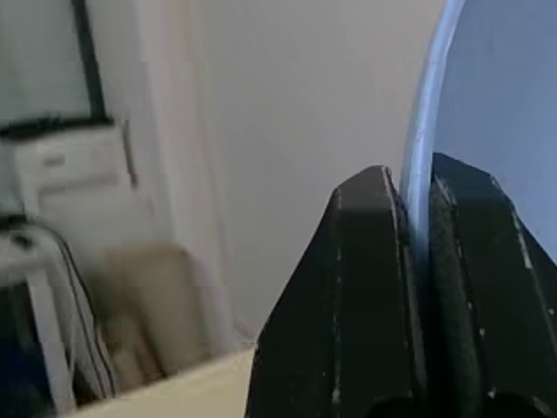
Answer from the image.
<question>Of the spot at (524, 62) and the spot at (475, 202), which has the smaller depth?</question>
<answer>It looks like the spot at (475, 202) is nearer.</answer>
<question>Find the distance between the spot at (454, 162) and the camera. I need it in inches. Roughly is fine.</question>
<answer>It's about 3 inches away.</answer>
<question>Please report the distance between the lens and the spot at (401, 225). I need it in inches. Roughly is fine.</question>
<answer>It's about 3 inches away.</answer>
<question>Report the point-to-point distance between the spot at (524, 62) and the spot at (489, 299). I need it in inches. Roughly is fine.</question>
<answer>The distance is about 3 inches.</answer>
